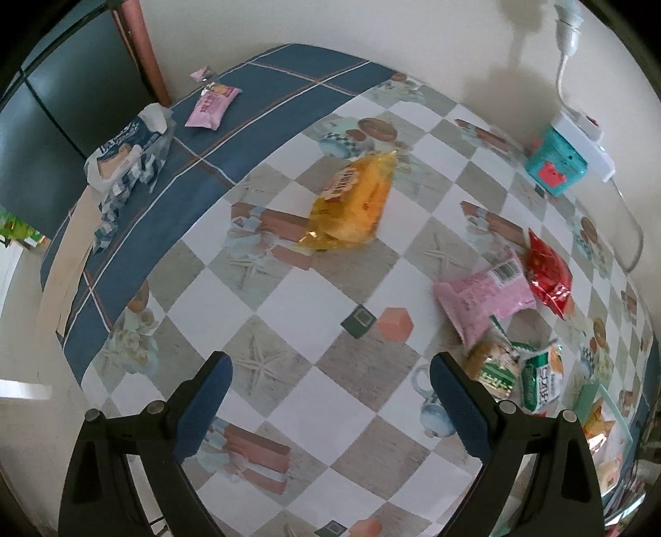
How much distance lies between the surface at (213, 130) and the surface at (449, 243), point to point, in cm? 32.6
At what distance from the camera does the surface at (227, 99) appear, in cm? 26.9
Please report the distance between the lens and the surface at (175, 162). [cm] 25.6
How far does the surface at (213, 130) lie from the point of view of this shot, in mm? 272
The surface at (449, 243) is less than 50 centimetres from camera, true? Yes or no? yes
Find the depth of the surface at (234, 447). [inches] 6.8
